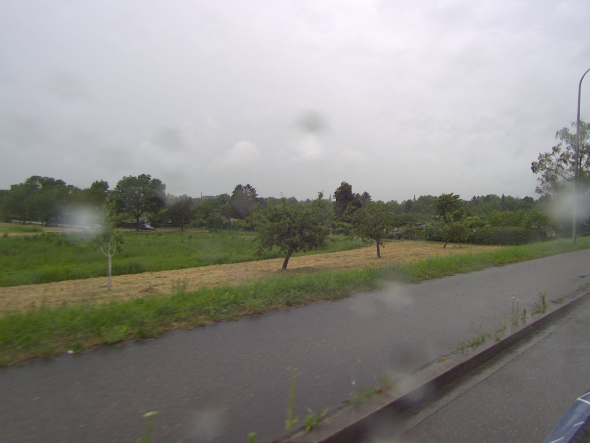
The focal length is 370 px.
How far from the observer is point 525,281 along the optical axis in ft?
26.0

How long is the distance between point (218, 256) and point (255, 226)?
33.8 ft

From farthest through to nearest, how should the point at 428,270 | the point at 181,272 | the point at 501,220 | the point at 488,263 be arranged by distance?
the point at 501,220 → the point at 181,272 → the point at 488,263 → the point at 428,270

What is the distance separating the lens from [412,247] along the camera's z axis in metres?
40.1

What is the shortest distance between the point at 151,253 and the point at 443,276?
30.8m

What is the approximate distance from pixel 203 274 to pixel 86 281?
22.2ft

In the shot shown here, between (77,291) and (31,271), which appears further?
(31,271)

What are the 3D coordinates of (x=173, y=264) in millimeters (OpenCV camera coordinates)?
(-9687, 3274, 29290)

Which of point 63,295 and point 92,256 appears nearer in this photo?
point 63,295

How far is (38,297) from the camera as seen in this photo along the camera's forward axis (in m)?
15.4

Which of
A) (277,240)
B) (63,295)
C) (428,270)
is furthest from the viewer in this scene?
(277,240)

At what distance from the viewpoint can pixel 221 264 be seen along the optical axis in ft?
100

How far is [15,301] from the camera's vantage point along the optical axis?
47.7 feet

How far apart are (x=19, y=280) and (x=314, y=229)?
18582 mm

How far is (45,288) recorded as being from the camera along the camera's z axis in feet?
63.3

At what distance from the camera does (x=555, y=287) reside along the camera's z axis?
745cm

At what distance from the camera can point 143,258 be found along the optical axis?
92.8 ft

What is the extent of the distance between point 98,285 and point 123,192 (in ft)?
214

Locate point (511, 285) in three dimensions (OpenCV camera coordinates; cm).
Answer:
(438, 124, 742)

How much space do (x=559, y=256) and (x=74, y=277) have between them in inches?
1060

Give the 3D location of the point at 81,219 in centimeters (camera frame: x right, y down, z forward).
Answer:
(-918, -8, 1570)

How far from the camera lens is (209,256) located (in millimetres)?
31599

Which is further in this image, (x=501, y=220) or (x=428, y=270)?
(x=501, y=220)
